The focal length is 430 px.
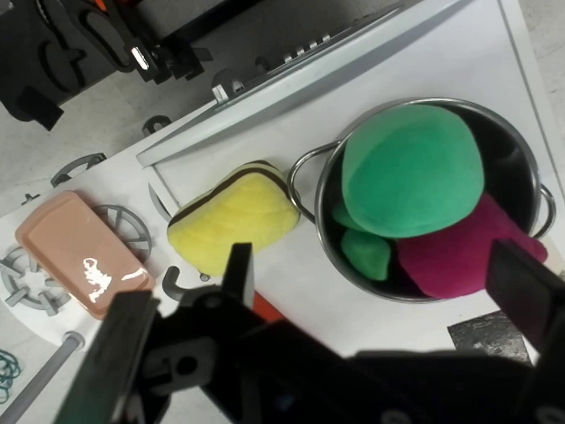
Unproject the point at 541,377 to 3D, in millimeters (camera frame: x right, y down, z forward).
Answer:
(47, 30, 77)

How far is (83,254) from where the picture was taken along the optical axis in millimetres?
745

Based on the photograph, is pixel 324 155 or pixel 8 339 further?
pixel 8 339

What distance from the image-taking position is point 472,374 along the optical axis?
89 millimetres

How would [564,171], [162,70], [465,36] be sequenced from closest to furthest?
[465,36] < [564,171] < [162,70]

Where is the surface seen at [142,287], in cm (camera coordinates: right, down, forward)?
(-24.4, 13.2, 75.9)

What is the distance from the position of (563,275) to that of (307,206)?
0.19m

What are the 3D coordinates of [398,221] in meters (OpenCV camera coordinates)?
(0.051, 0.004, 0.189)

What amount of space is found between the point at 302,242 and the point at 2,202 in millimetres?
1260

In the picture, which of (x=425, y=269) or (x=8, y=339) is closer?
(x=425, y=269)

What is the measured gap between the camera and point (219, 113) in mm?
243

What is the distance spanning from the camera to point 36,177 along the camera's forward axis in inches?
48.54

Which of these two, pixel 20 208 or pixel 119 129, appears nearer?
pixel 20 208

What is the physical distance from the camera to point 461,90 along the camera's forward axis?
0.26 metres

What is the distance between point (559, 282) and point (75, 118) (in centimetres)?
124.2

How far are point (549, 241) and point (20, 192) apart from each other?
1.34m

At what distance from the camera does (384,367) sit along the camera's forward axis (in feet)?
0.29

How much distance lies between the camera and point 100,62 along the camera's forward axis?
16.19 inches

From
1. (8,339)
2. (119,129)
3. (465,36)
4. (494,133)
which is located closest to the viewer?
(494,133)

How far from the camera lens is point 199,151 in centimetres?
29.6

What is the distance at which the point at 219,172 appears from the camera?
30.0cm

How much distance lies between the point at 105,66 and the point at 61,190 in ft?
1.28

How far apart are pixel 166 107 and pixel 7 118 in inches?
17.38
